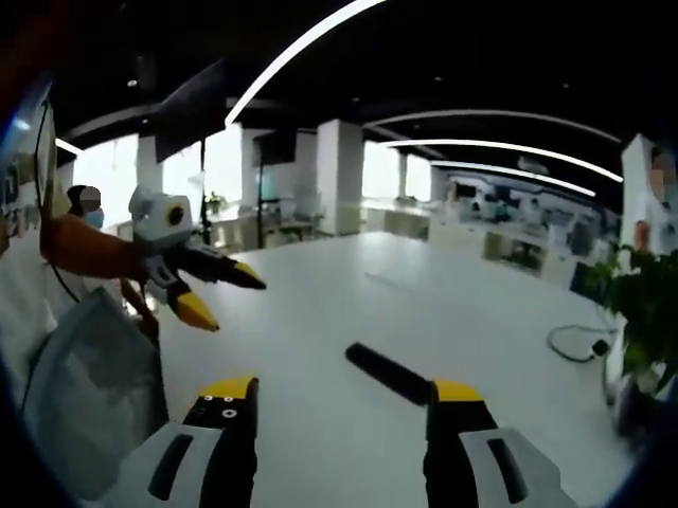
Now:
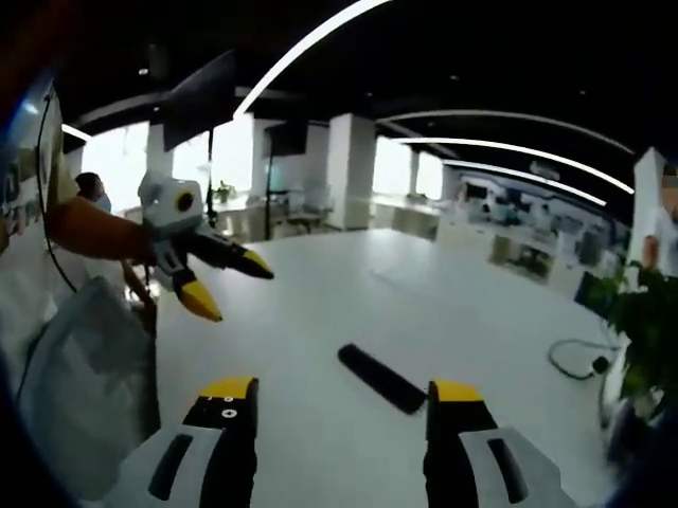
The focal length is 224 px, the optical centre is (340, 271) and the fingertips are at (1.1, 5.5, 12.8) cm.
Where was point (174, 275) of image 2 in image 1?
[168, 287]
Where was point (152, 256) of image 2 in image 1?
[144, 272]
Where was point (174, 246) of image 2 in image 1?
[165, 260]
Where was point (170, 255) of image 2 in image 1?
[162, 269]
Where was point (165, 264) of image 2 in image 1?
[159, 277]
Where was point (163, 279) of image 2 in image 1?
[157, 293]
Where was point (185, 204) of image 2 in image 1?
[176, 218]
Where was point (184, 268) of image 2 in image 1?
[178, 280]
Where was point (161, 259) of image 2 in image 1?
[154, 273]
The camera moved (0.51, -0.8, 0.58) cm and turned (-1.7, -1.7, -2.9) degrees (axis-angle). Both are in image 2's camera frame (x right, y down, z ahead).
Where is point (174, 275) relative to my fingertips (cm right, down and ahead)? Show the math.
Same point in image 1: (168, 287)
Lens distortion: too large to triangulate
Estimated depth ≈ 18.0 cm
Right of the camera ≈ -16.7 cm
Down from the camera ≈ 0.4 cm
From the fingertips = (right, down, depth) - fingertips = (-16.7, 0.4, 18.0) - (1.1, 5.5, 12.8) = (-17.8, -5.1, 5.2) cm
Between the fingers? no
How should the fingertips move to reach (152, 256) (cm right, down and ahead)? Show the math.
Same point in image 1: (144, 272)
Lens distortion: too large to triangulate
Estimated depth ≈ 18.7 cm
Right of the camera ≈ -21.4 cm
Down from the camera ≈ -1.7 cm
From the fingertips = (right, down, depth) - fingertips = (-21.4, -1.7, 18.7) - (1.1, 5.5, 12.8) = (-22.5, -7.2, 5.9) cm
Between the fingers? no
